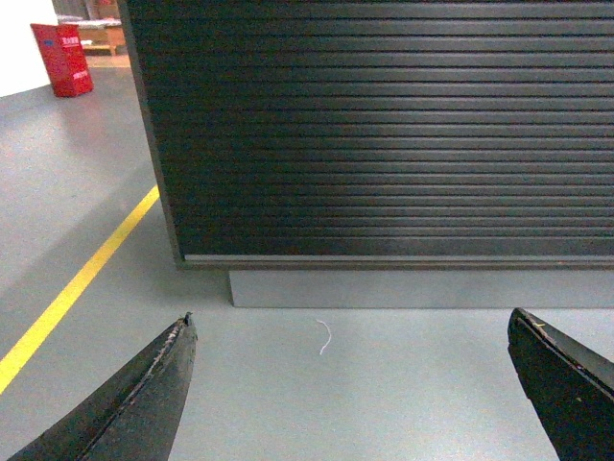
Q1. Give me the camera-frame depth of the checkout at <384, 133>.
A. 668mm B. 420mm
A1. A

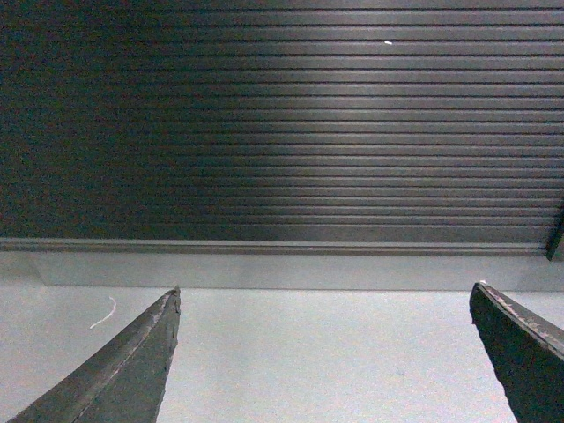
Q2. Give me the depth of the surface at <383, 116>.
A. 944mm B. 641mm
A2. B

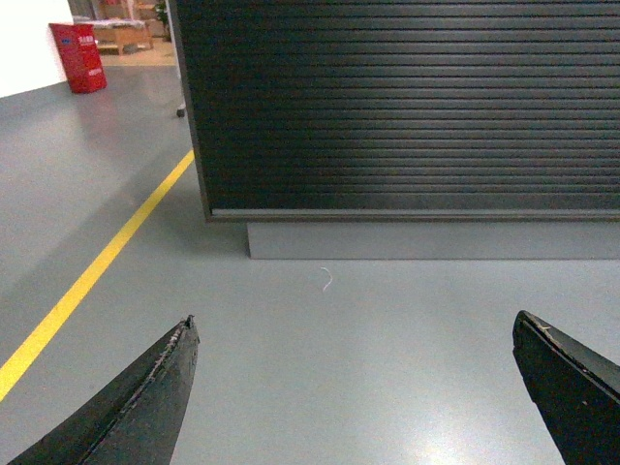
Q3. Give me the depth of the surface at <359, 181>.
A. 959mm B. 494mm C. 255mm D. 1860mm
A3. A

